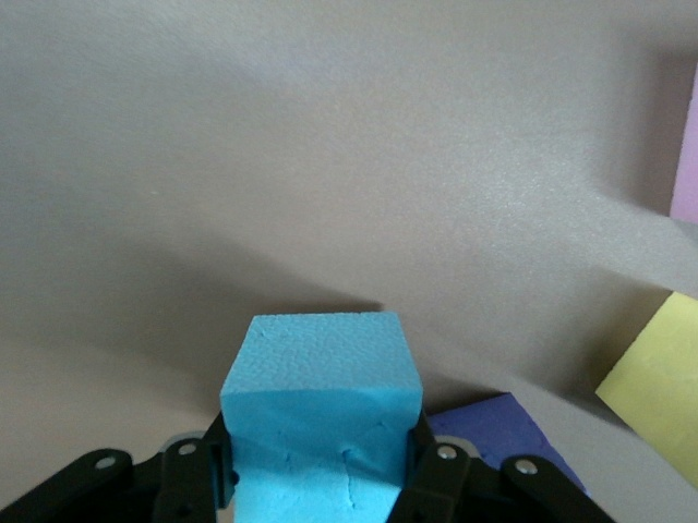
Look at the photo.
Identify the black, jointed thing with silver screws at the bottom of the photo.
It is a robot gripper.
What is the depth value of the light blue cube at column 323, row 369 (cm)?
13.0 cm
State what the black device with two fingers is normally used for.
Gripping and picking up objects
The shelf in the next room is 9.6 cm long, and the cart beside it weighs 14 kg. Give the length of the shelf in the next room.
9.6 cm
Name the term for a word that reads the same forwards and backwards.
A palindrome
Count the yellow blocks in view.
There is one yellow block.
